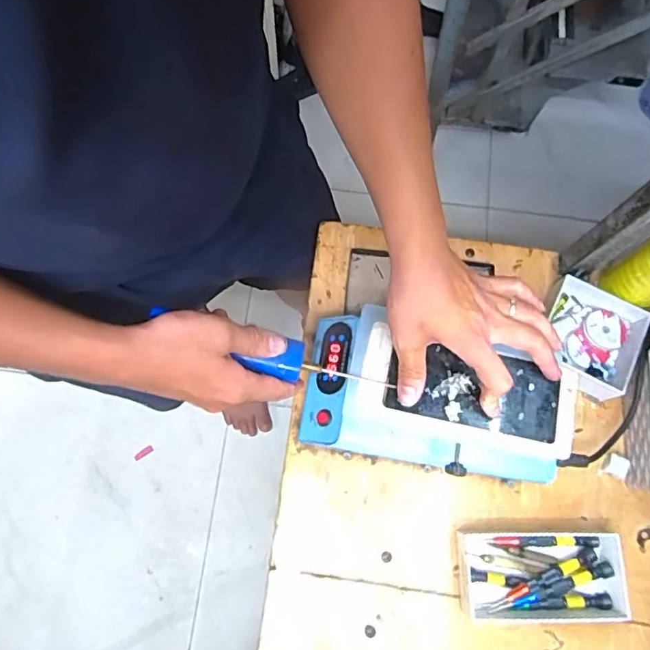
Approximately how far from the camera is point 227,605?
3.727 feet

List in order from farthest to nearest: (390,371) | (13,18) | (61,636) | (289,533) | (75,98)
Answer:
1. (61,636)
2. (289,533)
3. (390,371)
4. (75,98)
5. (13,18)

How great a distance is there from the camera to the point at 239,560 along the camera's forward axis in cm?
117.0

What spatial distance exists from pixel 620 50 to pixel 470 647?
112.8 centimetres

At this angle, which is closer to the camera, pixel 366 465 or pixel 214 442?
pixel 366 465

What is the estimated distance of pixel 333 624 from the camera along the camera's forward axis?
543 mm

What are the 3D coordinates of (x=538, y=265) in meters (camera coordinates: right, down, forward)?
(0.259, -0.072, 0.650)

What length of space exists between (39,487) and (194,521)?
36.2cm

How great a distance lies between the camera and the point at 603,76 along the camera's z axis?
3.534 feet

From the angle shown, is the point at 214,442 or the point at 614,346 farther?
the point at 214,442

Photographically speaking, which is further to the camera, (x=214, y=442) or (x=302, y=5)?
(x=214, y=442)

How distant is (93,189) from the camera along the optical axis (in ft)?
0.964

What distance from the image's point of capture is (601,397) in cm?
60.3

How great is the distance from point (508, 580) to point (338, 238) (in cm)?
41.2

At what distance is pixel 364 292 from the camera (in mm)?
638

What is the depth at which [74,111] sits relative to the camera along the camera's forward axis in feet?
0.814

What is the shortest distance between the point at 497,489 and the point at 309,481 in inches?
7.93

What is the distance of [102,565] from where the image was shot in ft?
3.833

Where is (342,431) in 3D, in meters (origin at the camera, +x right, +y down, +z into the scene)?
(0.017, 0.100, 0.510)

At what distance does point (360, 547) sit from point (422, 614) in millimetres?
87

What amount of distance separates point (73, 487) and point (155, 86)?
46.24 inches

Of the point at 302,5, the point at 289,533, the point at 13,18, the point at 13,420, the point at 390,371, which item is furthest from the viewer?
the point at 13,420

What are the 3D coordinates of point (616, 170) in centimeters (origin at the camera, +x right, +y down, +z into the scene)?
(80.9, -43.0, 148.4)
